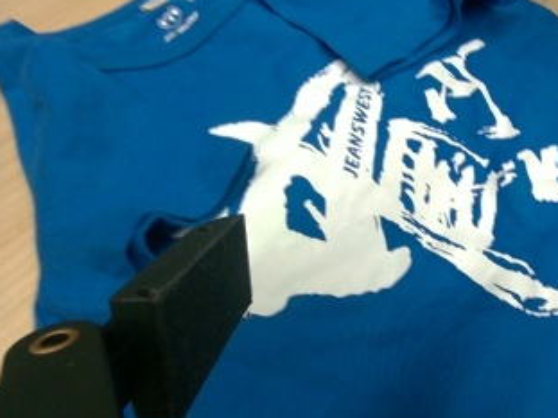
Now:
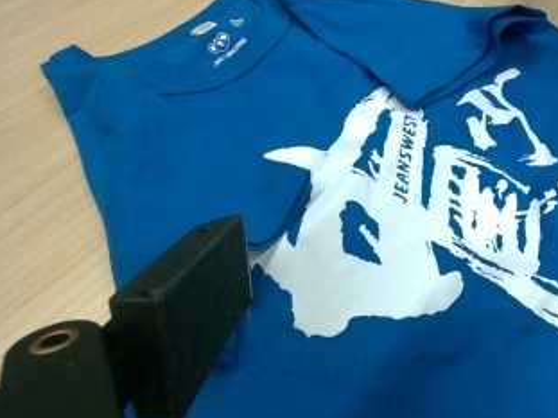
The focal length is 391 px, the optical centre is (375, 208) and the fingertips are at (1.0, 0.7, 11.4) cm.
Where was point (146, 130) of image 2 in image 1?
[82, 105]
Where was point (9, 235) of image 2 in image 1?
out of view
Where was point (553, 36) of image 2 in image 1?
[521, 7]
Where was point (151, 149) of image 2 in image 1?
[87, 125]
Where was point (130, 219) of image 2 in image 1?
[59, 196]
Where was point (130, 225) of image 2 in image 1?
[58, 202]
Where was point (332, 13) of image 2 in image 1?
out of view
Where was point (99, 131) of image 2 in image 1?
[35, 108]
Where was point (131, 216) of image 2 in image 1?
[61, 193]
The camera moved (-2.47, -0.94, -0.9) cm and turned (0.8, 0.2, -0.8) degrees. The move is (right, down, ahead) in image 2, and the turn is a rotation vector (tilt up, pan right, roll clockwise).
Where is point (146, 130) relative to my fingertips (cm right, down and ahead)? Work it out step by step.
Same point in image 1: (82, 105)
Lens distortion: small
Without the rotation = (82, 105) rotated by (-0.8, -0.2, 0.8) degrees = (82, 106)
Disparity in x = 82 - 146 = -64 px
Pixels from centre = 82 - 375 = -293 px
Depth = (focal length * move right - pixels from centre * move ahead) / disparity = (391 * (-2.47) - (-293) * (-0.9)) / (-64) = (-965.77 - 263.7) / (-64) = -1229.47 / (-64) = 19.2 cm
Right of the camera = (x - centre x) * depth / focal length = (146 - 375) * 19.2 / 391 = -11.2 cm
Down from the camera = (y - centre y) * depth / focal length = (130 - 208) * 19.2 / 391 = -3.8 cm
Offset = (right, down, depth) - fingertips = (-11.2, -3.8, 19.2) - (1.0, 0.7, 11.4) = (-12.2, -4.5, 7.8) cm
Between the fingers? no
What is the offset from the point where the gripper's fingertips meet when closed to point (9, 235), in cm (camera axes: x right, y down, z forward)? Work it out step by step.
Same point in image 1: out of view, so can't triangulate
Depth: about 17.8 cm
Right of the camera: about -16.8 cm
Down from the camera: about 1.3 cm
Offset = (right, down, depth) - fingertips = (-16.8, 1.3, 17.8) - (1.0, 0.7, 11.4) = (-17.8, 0.6, 6.4) cm
Between the fingers? no
